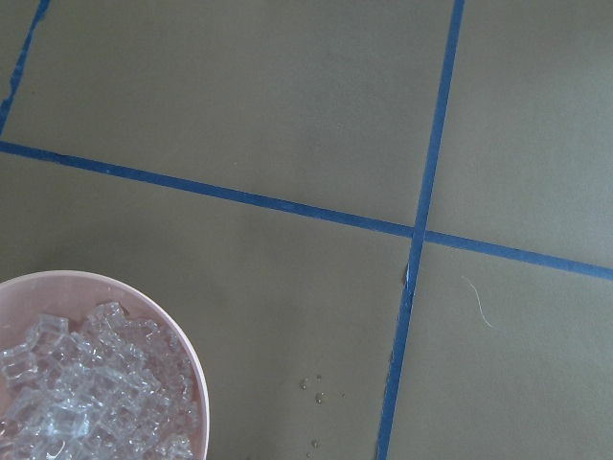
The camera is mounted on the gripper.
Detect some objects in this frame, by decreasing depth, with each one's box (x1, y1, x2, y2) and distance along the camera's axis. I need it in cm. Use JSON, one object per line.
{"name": "clear ice cube", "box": [87, 302, 126, 331], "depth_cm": 34.6}
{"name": "clear ice cube", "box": [26, 313, 69, 354], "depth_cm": 34.5}
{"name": "clear ice cube", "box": [50, 334, 79, 367], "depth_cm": 34.0}
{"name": "clear ice cube", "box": [0, 344, 37, 388], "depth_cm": 34.0}
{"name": "pink bowl", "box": [0, 270, 210, 460], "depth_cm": 33.2}
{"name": "clear ice cube", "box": [79, 366, 125, 407], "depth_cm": 32.8}
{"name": "clear ice cube", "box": [5, 387, 51, 431], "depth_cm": 32.5}
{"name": "clear ice cube", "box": [54, 363, 92, 401], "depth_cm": 32.5}
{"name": "clear ice cube", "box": [81, 423, 121, 458], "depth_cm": 31.6}
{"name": "clear ice cube", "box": [47, 400, 91, 439], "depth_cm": 30.4}

